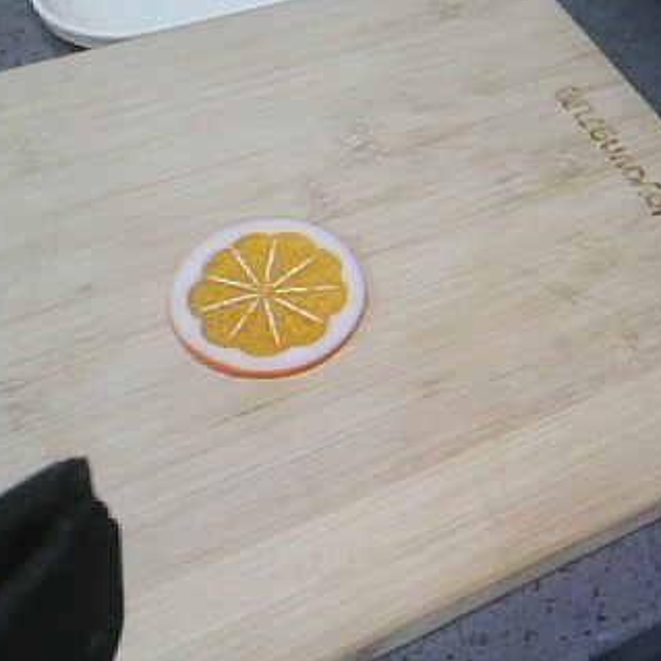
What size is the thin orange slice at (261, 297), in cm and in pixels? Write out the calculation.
Real span ≈ 5.7 cm
Endpoints: (170, 297), (365, 297)
Apparent span = 365 - 170 = 195 px
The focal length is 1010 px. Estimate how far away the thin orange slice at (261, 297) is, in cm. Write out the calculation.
Depth = focal length × real span / apparent span = 1010 × 5.7 / 195 = 29.5 cm
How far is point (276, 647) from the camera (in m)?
0.246
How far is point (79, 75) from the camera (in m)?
0.357
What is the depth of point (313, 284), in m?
0.306
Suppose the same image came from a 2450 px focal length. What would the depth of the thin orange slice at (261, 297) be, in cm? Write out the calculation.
Depth = focal length × real span / apparent span = 2450 × 5.7 / 195 = 71.6 cm
